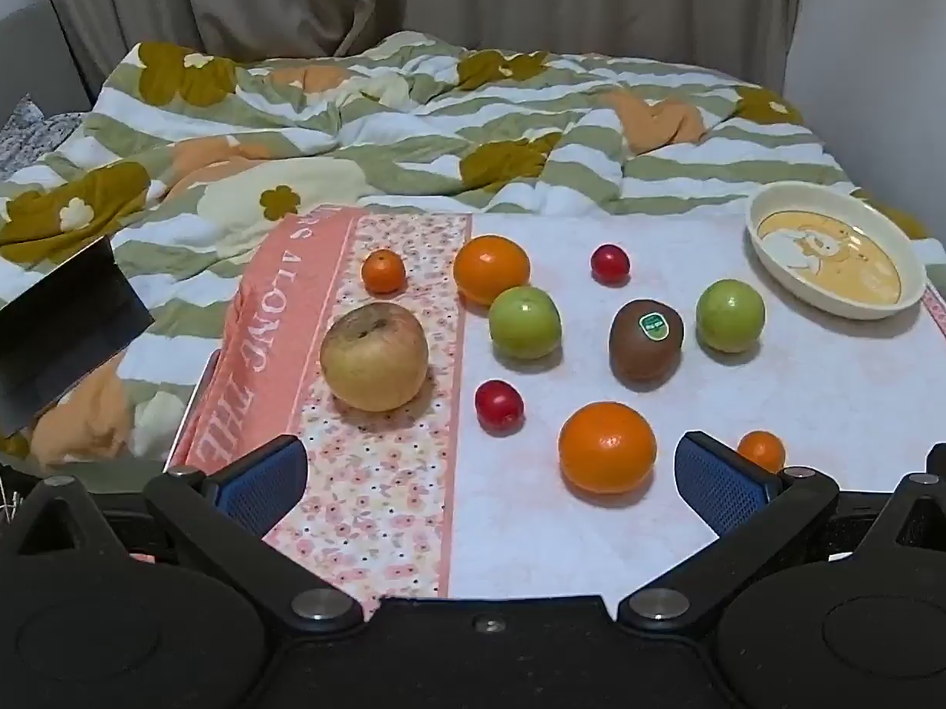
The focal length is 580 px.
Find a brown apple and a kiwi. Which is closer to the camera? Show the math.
Brown apple: pixel (375, 355), depth ≈ 34.4 cm
Kiwi: pixel (647, 330), depth ≈ 38.2 cm
Depths: 34.4 < 38.2
Answer: brown apple
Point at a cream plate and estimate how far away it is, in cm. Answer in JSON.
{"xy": [822, 244], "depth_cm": 51.2}
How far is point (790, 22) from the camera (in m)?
1.292
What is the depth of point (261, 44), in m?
1.337
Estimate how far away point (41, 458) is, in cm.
60.9
